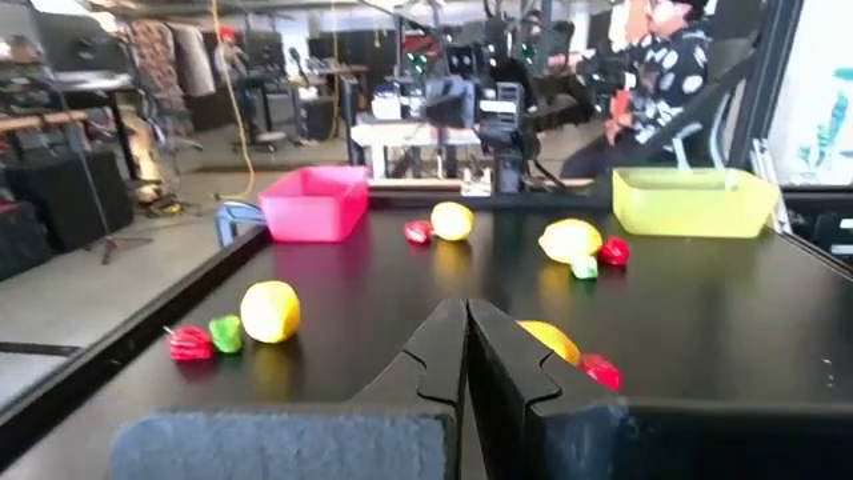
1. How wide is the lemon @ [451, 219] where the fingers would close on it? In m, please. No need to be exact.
About 0.06m.
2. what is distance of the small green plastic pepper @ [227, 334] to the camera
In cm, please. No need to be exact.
About 38cm.
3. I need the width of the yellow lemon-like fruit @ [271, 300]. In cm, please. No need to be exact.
About 5cm.
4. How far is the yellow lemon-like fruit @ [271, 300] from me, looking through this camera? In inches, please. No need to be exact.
About 15in.
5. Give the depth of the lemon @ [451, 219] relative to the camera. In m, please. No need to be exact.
About 0.59m.
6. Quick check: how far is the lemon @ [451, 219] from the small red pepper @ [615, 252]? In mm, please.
About 212mm.
